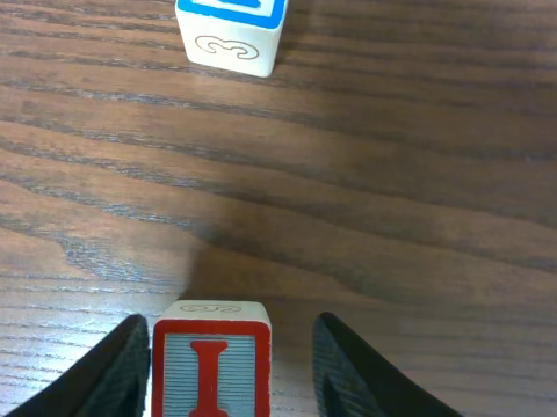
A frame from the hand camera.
Query: pointing at the cube located at column 212, row 334: required horizontal and vertical move
I need it in inches. Positive means right and up.
Result: [-0.1, 0.3]
